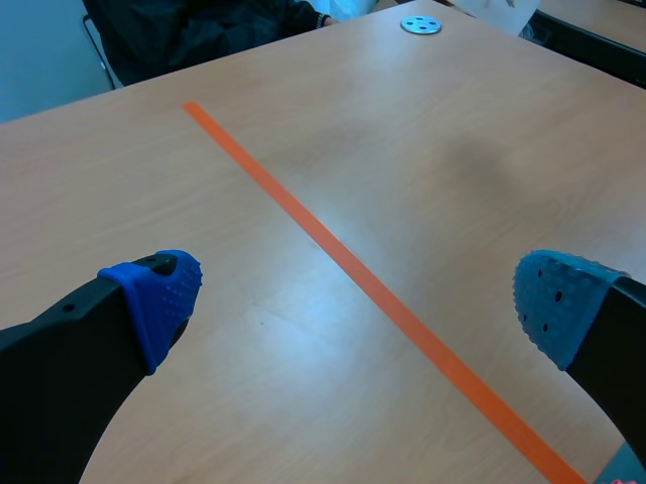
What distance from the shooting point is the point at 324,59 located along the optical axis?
611 mm

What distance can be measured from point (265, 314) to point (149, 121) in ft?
1.07

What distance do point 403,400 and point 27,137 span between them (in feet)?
1.72

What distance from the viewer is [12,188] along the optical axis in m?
0.43

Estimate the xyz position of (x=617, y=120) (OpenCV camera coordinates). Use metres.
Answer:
(0.399, -0.178, 0.538)

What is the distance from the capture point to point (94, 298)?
77 mm

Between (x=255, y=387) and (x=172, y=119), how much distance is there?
37.1 centimetres

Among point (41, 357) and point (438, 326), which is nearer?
point (41, 357)

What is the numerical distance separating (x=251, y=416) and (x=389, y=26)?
2.204 feet

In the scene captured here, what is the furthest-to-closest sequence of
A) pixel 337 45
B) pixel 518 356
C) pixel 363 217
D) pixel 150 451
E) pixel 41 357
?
pixel 337 45 → pixel 363 217 → pixel 518 356 → pixel 150 451 → pixel 41 357

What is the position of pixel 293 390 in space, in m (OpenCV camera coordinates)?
(-0.026, 0.108, 0.302)

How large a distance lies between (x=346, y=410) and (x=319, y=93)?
0.43 metres

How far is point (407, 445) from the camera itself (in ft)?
0.92

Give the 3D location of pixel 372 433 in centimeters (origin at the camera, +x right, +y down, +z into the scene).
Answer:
(3.3, 13.2, 28.5)

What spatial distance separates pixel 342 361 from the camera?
31.8 centimetres

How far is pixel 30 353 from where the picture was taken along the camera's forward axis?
0.06 meters

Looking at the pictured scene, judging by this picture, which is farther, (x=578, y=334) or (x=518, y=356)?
(x=518, y=356)

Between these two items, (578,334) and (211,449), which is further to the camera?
(211,449)

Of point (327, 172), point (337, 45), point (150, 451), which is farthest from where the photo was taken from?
point (337, 45)

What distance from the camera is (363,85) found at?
1.870ft

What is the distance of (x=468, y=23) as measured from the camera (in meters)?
0.71

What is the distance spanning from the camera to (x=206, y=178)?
44.2cm
